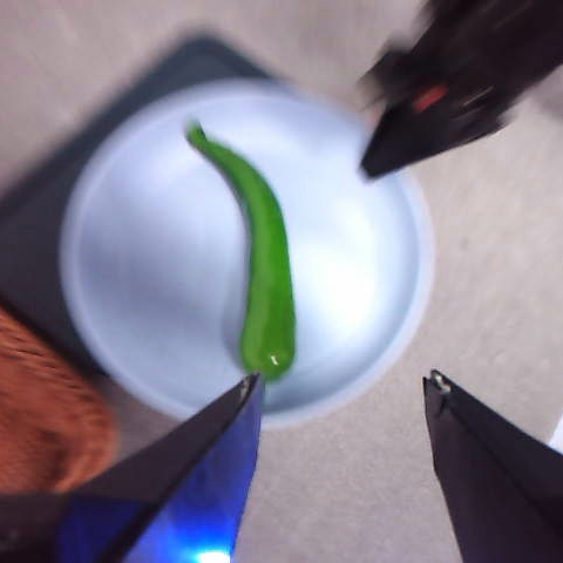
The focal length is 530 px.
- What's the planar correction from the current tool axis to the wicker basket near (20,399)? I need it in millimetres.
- 202 millimetres to the left, then 113 millimetres down.
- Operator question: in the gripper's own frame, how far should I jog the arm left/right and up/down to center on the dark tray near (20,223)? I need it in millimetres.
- 234 millimetres to the left, then 24 millimetres down.
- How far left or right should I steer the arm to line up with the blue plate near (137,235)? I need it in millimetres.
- 142 millimetres to the left.
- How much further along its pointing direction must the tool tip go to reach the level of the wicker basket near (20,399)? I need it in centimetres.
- ~17.2 centimetres.
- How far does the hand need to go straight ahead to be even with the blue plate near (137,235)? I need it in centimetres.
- ~23.8 centimetres.
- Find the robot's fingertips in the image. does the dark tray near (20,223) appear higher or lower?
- Higher.
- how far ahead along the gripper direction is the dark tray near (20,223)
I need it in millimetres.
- ~262 millimetres.
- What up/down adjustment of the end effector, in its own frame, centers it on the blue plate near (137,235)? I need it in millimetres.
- 26 millimetres down.
